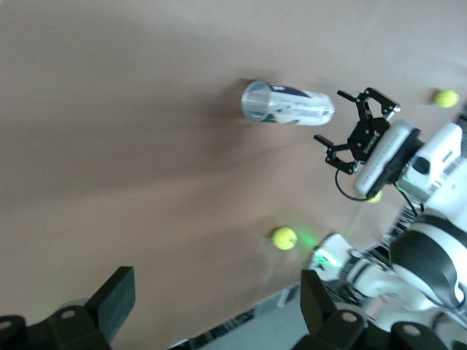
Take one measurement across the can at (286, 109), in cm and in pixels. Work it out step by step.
True size: about 6.9 cm
Edges: (284, 123), (291, 87)
Size in the image = sqrt((291 - 284)^2 + (123 - 87)^2) = 37 px
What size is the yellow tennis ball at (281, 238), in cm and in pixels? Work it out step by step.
True size: about 7.4 cm
Edges: (272, 238), (297, 238)
Size in the image = 297 - 272 = 25 px
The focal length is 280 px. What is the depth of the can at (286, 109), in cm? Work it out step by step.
Depth = focal length * true size / size in the image = 280 * 6.9 / 37 = 52.2 cm
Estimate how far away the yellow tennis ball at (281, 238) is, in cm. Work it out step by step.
Depth = focal length * true size / size in the image = 280 * 7.4 / 25 = 82.9 cm
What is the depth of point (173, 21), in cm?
41.0
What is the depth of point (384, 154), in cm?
44.7
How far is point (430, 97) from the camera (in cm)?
106.6
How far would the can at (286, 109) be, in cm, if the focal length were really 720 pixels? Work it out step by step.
Depth = focal length * true size / size in the image = 720 * 6.9 / 37 = 134.3 cm
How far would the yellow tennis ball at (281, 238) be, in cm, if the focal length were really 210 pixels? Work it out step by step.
Depth = focal length * true size / size in the image = 210 * 7.4 / 25 = 62.2 cm
